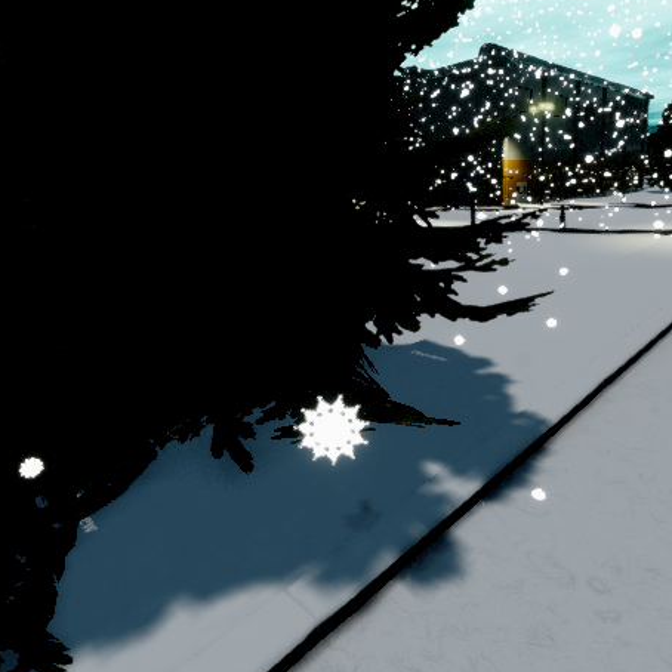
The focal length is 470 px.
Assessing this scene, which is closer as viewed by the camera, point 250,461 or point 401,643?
point 401,643

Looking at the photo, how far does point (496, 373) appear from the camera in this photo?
6779 mm

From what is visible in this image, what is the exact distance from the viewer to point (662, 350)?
7.76m

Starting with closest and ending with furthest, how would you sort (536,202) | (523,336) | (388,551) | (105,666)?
1. (105,666)
2. (388,551)
3. (523,336)
4. (536,202)

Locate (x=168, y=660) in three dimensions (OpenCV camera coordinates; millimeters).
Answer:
(-976, 1850, 2921)

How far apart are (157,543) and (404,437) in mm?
2579

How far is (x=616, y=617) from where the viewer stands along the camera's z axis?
3.28 m

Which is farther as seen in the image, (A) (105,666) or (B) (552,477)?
(B) (552,477)

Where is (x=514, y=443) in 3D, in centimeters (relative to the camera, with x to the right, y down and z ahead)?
(177, 104, 494)

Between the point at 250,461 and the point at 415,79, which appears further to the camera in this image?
the point at 415,79

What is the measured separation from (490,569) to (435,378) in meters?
3.24

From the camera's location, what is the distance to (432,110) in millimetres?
53834

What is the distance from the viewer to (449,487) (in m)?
4.29

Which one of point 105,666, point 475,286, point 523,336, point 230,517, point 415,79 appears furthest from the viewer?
point 415,79

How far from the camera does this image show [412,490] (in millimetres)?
4329

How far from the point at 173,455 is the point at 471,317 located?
3333 millimetres

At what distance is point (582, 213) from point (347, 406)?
40.5m

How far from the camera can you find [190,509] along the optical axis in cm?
421

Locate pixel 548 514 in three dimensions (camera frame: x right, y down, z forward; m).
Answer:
(1.76, 1.45, 4.22)

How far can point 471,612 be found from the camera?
11.0 ft

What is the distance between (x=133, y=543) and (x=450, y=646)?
2396 mm

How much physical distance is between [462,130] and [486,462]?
5487 centimetres

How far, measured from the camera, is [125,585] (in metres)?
3.47
